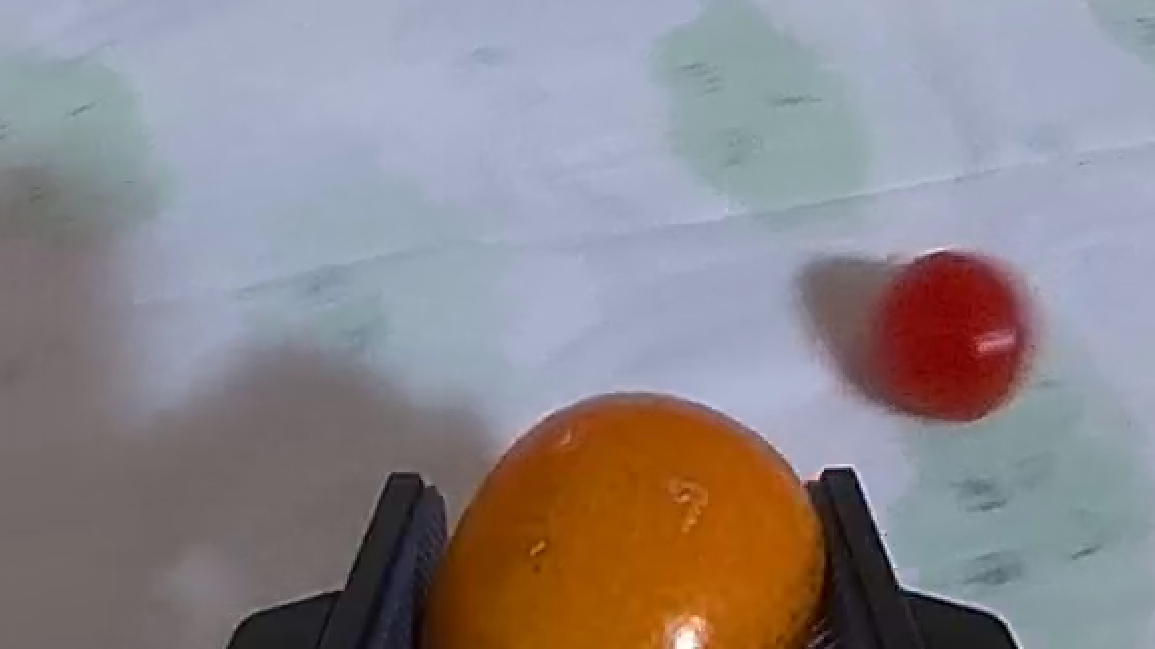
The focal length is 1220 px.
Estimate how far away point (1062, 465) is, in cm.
20.4
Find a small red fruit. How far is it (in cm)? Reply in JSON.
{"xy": [947, 322], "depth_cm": 19.8}
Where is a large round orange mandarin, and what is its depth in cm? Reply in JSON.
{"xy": [628, 590], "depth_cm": 9.4}
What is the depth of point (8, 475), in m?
0.186
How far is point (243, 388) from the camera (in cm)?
20.4
